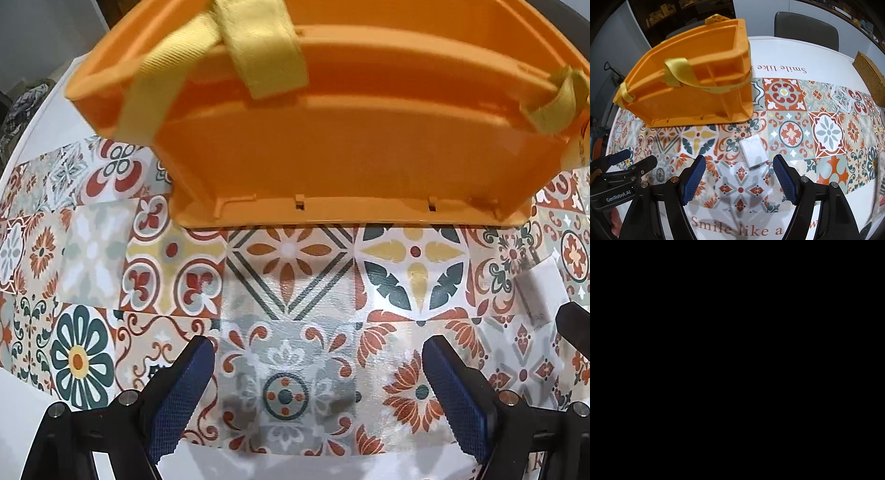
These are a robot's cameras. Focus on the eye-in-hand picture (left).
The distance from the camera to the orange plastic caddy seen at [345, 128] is 12.1cm.
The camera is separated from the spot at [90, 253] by 21.8cm.
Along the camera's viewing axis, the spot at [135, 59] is 8.0cm out.
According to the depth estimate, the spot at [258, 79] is 8.1cm from the camera.
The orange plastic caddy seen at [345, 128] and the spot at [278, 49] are 5.6cm apart.
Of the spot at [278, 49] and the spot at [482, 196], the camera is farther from the spot at [482, 196].
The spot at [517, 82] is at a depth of 7.2cm.
